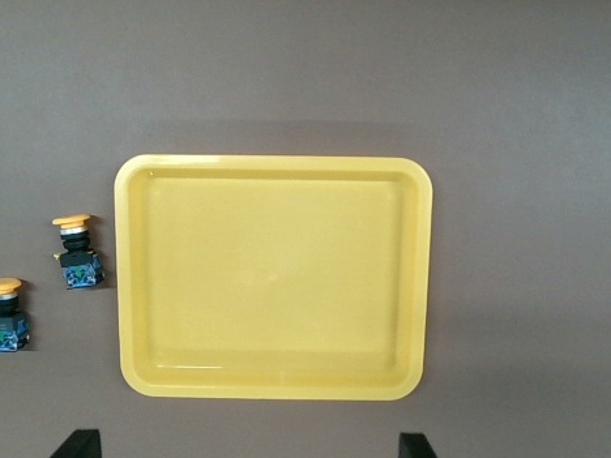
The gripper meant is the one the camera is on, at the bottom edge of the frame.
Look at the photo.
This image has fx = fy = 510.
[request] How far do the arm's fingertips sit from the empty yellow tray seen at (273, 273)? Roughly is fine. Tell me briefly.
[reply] That's about 409 millimeters.
